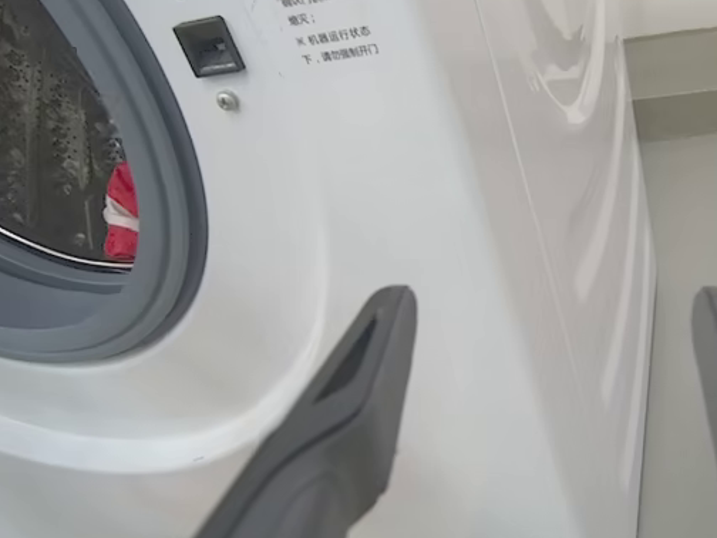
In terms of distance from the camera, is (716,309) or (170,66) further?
(170,66)

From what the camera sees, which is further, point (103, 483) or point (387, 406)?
point (103, 483)

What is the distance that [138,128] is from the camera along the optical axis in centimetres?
32.1

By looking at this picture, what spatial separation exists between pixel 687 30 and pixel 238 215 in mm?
940

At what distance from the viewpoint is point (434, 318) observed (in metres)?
0.308

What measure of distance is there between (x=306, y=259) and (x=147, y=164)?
0.081 metres

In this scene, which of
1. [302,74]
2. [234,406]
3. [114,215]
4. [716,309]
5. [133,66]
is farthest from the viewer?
[114,215]

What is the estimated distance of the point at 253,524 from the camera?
0.240ft

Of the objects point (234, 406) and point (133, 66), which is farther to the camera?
point (234, 406)

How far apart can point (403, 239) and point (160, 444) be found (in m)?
0.272

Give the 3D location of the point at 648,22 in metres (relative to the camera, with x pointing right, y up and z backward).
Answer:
(0.453, 0.392, -1.006)

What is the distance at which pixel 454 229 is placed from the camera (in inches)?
10.70

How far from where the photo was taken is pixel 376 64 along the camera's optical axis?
0.239 metres

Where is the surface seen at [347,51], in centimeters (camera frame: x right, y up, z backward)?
(-0.4, 7.4, -24.0)

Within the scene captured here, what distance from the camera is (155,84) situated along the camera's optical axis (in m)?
0.310

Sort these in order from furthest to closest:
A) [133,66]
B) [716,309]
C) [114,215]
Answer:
[114,215] → [133,66] → [716,309]

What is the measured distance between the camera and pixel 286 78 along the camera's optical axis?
0.842 ft

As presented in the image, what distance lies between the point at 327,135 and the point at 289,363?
162 millimetres

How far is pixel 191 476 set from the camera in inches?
18.55

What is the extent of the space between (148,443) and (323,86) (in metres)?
0.318

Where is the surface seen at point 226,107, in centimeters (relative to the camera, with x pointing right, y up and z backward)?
(-5.3, 6.6, -29.8)

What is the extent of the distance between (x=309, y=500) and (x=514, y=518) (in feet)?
1.136

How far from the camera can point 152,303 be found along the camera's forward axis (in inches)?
15.92
